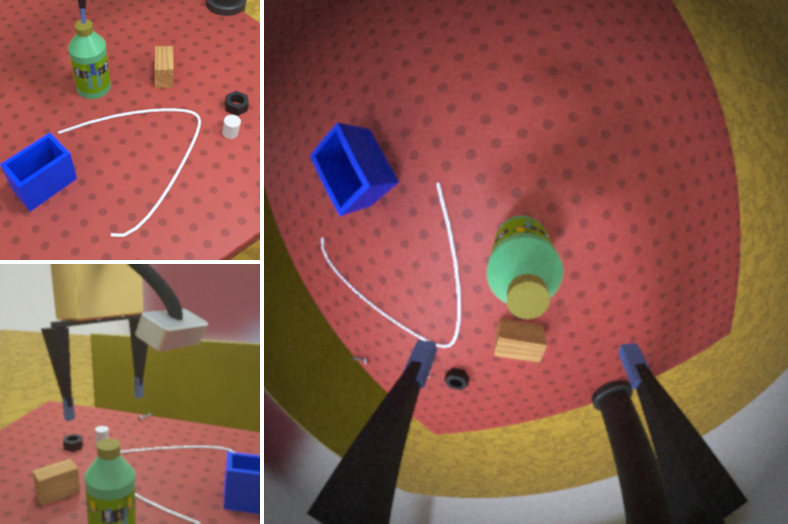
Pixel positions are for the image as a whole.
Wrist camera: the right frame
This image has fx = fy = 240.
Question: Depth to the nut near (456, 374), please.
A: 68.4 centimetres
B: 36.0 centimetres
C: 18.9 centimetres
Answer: B: 36.0 centimetres

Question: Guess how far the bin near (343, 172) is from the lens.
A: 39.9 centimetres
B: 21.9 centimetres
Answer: B: 21.9 centimetres

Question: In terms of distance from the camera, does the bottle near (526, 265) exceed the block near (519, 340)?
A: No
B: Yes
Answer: A: No

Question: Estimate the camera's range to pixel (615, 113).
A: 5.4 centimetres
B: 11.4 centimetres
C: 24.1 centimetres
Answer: C: 24.1 centimetres

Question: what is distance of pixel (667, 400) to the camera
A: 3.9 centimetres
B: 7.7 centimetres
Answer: B: 7.7 centimetres

